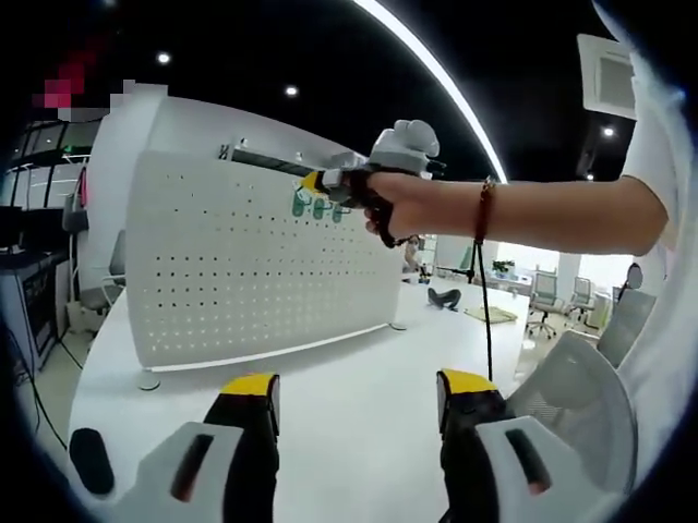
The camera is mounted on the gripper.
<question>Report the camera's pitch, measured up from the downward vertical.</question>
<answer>84 deg</answer>
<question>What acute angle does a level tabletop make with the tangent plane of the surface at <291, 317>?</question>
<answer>89 deg</answer>
